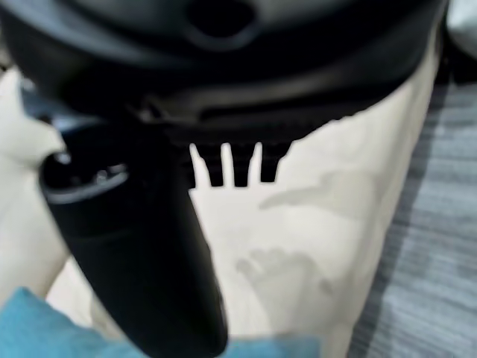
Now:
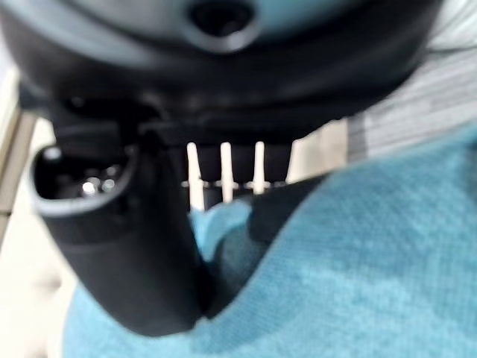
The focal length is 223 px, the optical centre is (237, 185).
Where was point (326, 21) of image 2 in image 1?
on the gripper
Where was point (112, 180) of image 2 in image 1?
moved
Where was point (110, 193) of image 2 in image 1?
moved
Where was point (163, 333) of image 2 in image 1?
out of view
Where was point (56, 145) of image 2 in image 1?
on the gripper
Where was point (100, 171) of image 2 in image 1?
moved
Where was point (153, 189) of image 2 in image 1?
on the gripper
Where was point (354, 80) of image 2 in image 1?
on the gripper
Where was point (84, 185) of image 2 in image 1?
moved
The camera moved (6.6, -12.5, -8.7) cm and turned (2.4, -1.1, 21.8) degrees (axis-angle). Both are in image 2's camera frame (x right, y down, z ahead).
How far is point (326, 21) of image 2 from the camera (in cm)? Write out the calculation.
Same point in image 1: it moves with the camera, so can't triangulate
Depth by eye ≈ 4.3 cm
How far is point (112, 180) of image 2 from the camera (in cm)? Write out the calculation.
Same point in image 1: it moved, so can't triangulate
Depth by eye ≈ 6.2 cm
